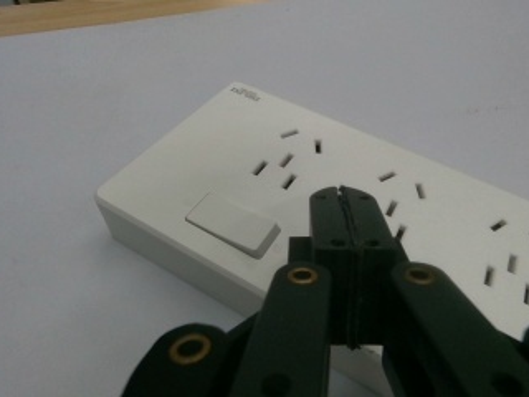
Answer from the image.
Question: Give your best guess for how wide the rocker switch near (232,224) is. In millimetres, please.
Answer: 14 millimetres

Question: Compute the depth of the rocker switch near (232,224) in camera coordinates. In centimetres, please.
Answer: 11.9 centimetres

